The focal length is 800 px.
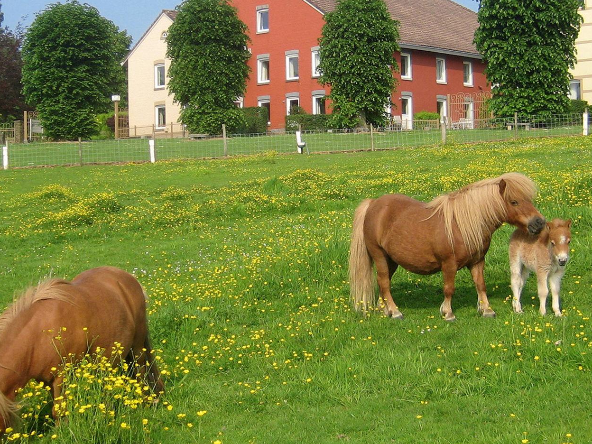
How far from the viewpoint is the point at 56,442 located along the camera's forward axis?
21.4 ft

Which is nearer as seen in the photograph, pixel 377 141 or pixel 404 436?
pixel 404 436

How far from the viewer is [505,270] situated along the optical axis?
38.1 ft

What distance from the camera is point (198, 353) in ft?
31.0

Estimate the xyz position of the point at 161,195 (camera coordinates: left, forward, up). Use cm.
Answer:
(357, 2159, 71)

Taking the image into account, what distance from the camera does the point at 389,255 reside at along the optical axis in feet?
33.4

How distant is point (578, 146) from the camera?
25194mm

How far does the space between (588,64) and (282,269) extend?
167 ft

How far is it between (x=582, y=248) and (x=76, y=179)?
19.7 m

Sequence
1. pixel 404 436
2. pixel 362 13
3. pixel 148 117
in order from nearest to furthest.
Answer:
pixel 404 436, pixel 362 13, pixel 148 117

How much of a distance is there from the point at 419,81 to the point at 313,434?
48.8 metres

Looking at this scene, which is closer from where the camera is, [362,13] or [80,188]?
[80,188]

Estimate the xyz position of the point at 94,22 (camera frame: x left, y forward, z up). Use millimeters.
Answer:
(11857, 47561, 11736)

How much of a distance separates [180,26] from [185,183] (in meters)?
23.4

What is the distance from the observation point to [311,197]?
19.2 meters

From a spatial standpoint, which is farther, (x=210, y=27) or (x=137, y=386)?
(x=210, y=27)

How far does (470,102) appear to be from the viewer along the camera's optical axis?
50.2m

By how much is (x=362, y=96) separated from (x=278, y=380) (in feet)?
116

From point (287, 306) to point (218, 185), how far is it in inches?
510

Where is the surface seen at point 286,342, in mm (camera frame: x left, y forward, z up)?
(107, 9514, -1419)

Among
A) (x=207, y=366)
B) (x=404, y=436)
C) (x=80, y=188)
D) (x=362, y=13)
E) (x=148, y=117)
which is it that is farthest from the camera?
(x=148, y=117)

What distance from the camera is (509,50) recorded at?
38.5 meters

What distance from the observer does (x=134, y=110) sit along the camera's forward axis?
6326cm
